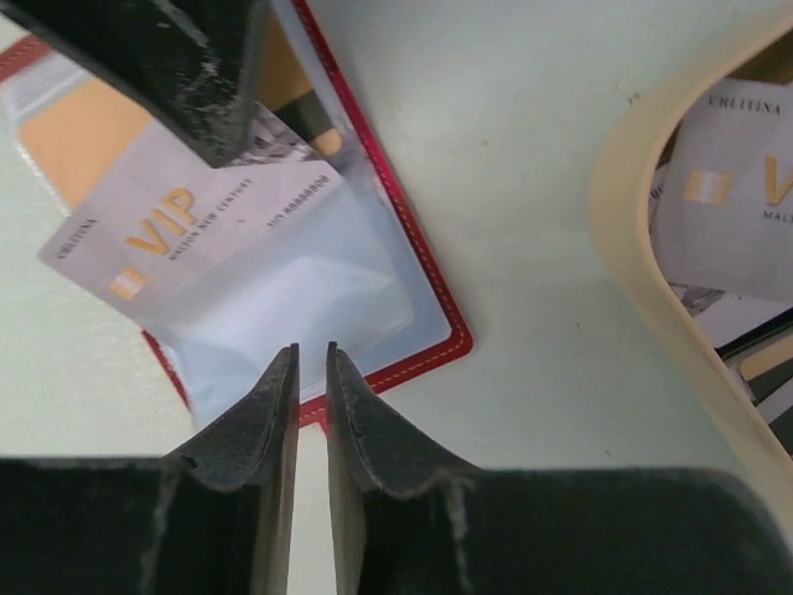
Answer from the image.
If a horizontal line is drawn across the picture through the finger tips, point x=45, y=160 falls above it.
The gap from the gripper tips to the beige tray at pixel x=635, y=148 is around 102 mm.
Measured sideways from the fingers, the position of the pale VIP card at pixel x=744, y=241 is 117 mm right.
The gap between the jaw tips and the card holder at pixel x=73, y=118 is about 101 mm.
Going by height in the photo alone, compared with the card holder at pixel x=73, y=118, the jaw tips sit lower.
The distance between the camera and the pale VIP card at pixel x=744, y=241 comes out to 143 mm.
